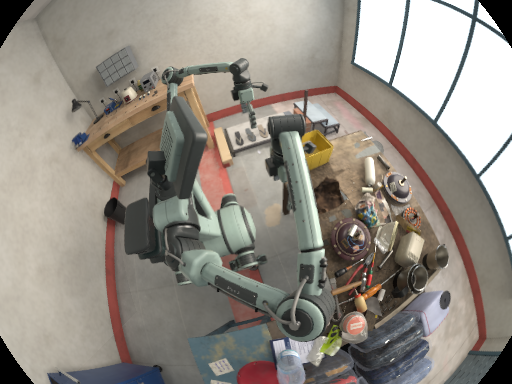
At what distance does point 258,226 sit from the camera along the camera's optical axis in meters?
1.477

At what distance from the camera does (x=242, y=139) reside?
190.3 cm

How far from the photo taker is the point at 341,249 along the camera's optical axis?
0.642 m

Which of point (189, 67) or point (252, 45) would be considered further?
point (252, 45)

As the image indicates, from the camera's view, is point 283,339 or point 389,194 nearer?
point 283,339

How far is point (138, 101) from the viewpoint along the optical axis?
1.314m

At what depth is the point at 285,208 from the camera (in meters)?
1.377

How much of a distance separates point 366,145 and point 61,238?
8.135 ft

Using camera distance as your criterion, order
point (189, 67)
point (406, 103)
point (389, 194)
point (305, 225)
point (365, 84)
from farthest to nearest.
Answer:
point (365, 84), point (406, 103), point (389, 194), point (189, 67), point (305, 225)

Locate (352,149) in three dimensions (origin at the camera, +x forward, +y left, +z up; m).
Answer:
(0.955, -0.593, 0.261)

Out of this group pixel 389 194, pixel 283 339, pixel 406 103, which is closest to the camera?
pixel 283 339

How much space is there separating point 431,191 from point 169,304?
2.940 metres

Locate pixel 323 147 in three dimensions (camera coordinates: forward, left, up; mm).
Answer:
(910, -374, 246)

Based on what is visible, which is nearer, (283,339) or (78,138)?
(283,339)

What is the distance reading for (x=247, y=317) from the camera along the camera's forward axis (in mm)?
1098

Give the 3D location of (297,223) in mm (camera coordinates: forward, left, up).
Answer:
(265, -64, -49)

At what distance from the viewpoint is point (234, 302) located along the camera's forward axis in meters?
1.170

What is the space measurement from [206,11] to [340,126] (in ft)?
6.955

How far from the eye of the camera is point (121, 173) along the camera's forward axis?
1.796m

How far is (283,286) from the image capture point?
119.8 cm

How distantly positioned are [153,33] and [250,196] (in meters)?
2.058

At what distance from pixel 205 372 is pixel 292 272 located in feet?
3.119

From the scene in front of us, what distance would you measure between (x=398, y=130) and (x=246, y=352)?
252.2 cm
